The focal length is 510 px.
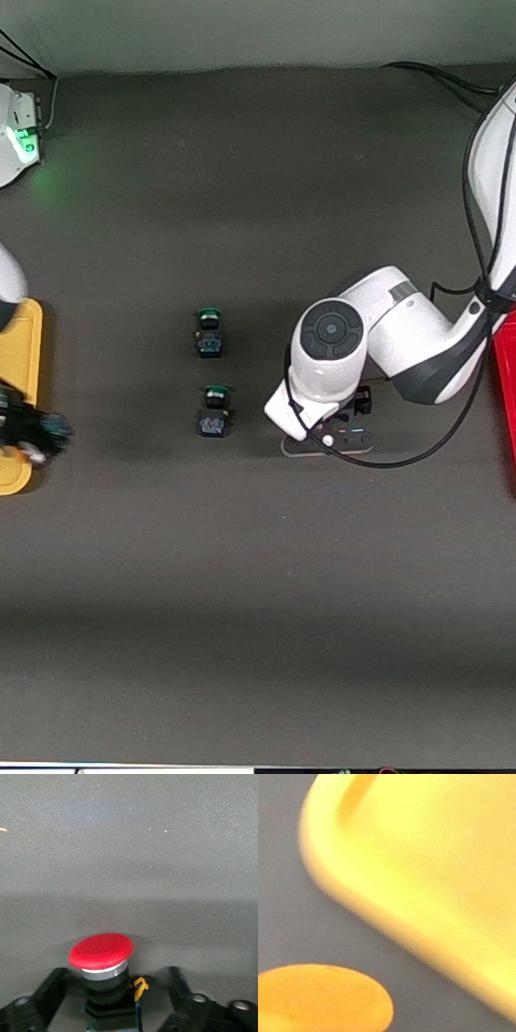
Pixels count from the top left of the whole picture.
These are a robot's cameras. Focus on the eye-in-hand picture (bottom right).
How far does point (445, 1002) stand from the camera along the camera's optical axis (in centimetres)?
30.4

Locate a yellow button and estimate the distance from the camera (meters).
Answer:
(312, 1002), 0.122 meters

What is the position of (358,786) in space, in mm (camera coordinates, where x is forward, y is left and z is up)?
(253, 14, 55)

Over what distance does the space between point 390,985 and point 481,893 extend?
0.073 meters

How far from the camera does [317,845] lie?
24.2 cm

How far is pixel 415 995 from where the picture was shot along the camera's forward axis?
0.301 meters

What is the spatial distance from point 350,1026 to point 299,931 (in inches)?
6.83

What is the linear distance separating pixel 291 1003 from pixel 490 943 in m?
0.186

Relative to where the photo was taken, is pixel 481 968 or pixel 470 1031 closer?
pixel 481 968

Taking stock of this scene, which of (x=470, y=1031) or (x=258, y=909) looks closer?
(x=258, y=909)

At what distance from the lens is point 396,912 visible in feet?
0.831

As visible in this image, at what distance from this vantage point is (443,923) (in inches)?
10.27

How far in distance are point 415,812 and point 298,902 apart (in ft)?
0.254

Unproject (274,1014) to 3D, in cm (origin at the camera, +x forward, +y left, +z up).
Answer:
(11.5, 2.6, -2.6)

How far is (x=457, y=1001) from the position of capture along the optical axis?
0.998 ft

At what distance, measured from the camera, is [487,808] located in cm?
27.6

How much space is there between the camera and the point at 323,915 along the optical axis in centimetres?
28.3
